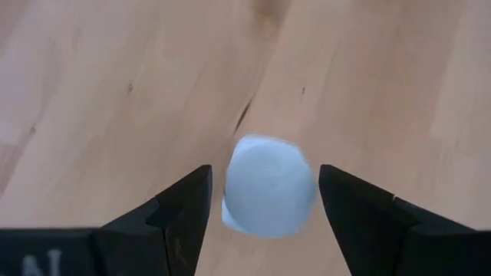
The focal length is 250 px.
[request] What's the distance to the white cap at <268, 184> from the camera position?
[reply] approximately 10.8 centimeters
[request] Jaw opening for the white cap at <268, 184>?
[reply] approximately 4.0 centimeters
